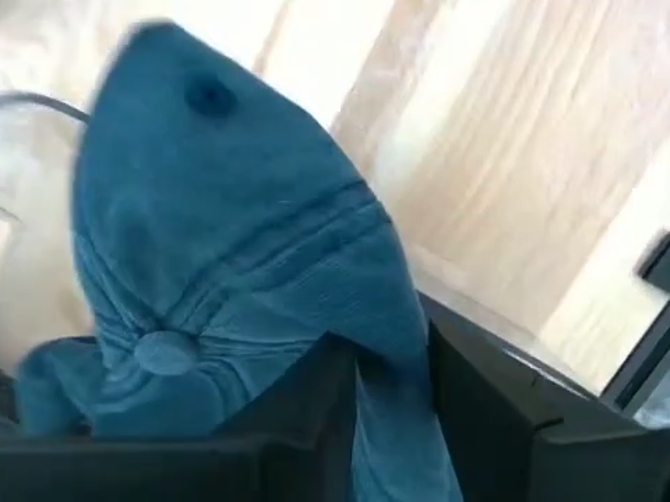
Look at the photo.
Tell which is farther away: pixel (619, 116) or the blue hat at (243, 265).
Pixel (619, 116).
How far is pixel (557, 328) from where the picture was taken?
Around 22.5 centimetres.
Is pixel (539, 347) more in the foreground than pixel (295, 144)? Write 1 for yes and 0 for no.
0
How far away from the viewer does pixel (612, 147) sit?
Around 20.9 centimetres.
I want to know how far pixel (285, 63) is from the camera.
Around 21.9 centimetres.
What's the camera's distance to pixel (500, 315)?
Around 22.8 centimetres.
